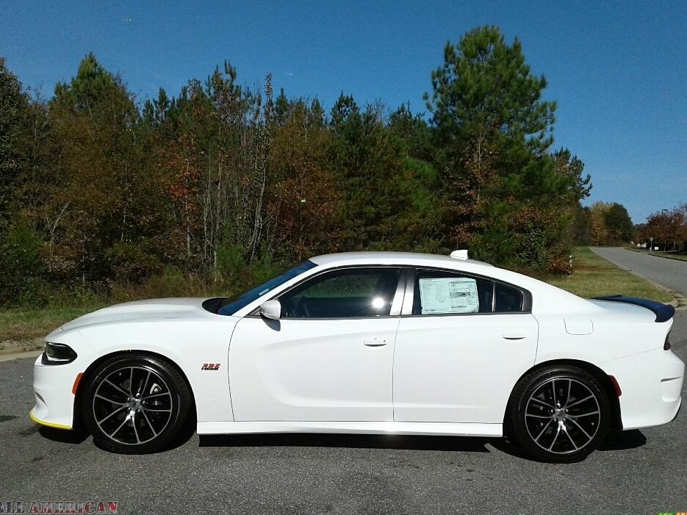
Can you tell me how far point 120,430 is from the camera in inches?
144

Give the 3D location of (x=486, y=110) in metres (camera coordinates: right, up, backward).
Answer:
(5.24, 5.37, -18.80)

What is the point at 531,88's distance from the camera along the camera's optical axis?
18785mm

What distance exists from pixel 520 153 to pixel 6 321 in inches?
629

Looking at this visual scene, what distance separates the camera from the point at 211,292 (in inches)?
519

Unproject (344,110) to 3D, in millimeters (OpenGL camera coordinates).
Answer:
(69, 6145, -21618)

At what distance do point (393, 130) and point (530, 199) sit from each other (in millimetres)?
6037

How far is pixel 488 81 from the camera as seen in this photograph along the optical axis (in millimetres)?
18300

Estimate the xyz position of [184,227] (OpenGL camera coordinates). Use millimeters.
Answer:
(-5229, 994, -17089)

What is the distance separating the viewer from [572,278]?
73.3ft

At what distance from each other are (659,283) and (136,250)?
18.8m

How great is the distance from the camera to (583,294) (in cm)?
1503

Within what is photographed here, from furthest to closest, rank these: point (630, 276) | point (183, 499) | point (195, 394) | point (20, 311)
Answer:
point (630, 276), point (20, 311), point (195, 394), point (183, 499)

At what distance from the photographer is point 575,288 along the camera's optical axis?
55.5 feet

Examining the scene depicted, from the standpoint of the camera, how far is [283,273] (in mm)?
4332

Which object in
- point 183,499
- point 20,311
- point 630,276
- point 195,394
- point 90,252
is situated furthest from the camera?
point 630,276

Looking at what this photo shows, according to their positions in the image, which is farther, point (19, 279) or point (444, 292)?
point (19, 279)

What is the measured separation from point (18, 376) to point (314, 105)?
2082 cm

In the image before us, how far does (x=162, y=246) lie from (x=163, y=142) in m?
4.27

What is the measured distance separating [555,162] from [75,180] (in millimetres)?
16782

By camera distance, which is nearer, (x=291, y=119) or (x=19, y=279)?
(x=19, y=279)

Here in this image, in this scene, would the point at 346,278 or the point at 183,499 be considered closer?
the point at 183,499

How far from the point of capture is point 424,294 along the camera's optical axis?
3.83 metres
